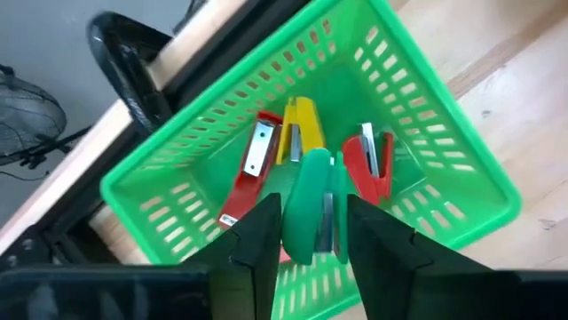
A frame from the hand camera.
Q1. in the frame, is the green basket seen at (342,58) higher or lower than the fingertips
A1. higher

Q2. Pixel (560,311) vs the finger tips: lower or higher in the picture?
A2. lower

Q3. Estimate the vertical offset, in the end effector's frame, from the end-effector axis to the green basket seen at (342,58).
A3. 5.6cm up

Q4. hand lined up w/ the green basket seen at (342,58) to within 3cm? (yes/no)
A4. no

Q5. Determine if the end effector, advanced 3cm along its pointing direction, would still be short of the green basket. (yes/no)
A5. yes

